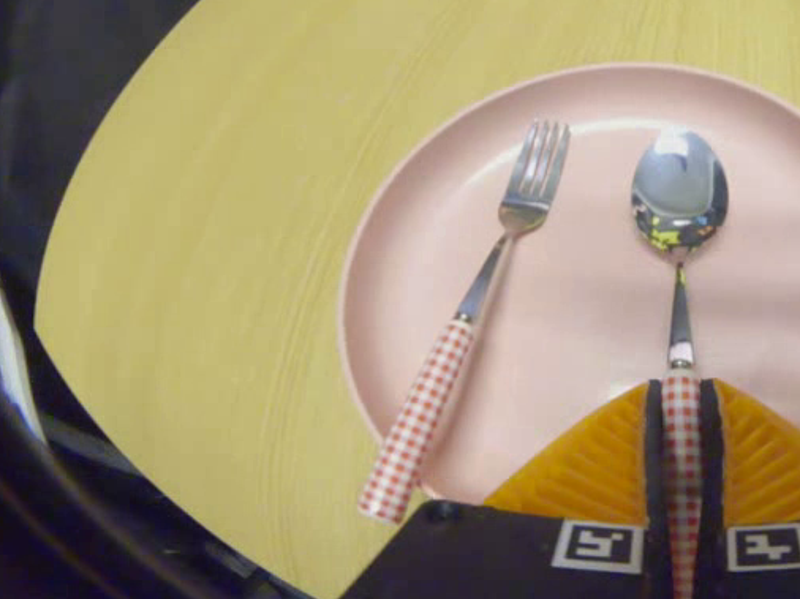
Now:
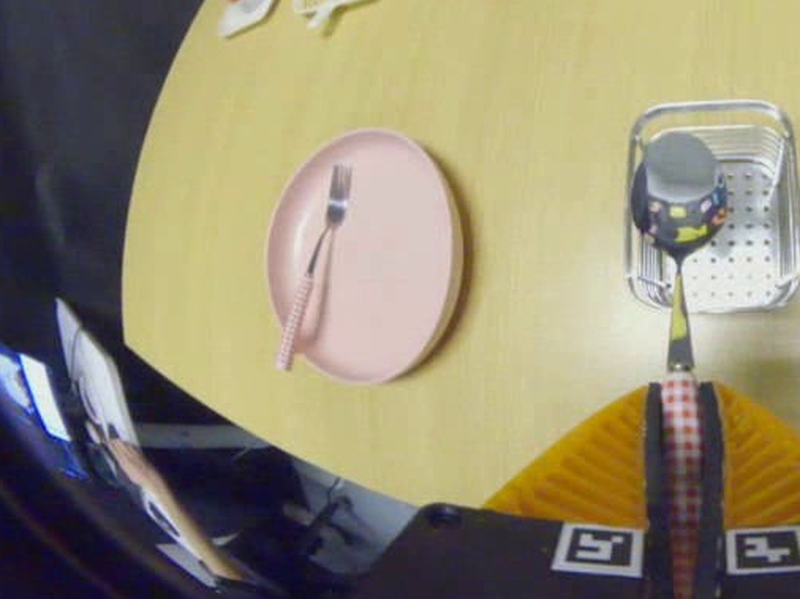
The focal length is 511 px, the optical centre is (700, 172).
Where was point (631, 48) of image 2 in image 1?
out of view
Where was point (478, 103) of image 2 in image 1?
out of view
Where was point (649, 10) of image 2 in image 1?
out of view
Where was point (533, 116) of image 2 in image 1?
out of view
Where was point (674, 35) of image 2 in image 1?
out of view
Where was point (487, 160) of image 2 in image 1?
out of view
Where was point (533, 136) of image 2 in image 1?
out of view
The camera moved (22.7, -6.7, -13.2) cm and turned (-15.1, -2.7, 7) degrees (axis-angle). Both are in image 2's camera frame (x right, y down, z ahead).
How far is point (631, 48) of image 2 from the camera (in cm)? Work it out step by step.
In image 1: out of view, so can't triangulate
Depth: about 36.1 cm
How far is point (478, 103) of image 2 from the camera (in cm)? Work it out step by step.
In image 1: out of view, so can't triangulate
Depth: about 35.9 cm
